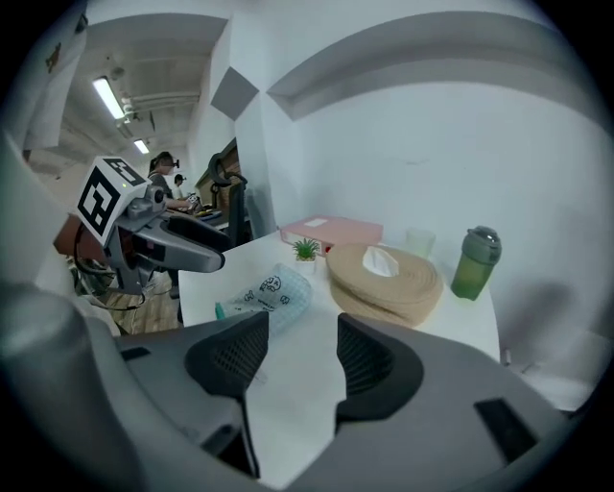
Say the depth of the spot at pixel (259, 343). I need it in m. 0.087 m
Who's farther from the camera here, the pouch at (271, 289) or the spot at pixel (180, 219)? The pouch at (271, 289)
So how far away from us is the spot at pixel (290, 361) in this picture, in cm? 17.6 cm
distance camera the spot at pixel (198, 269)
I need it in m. 0.143 m
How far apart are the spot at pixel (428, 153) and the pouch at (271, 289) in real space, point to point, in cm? 57.9 cm
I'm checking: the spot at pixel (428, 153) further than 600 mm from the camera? No
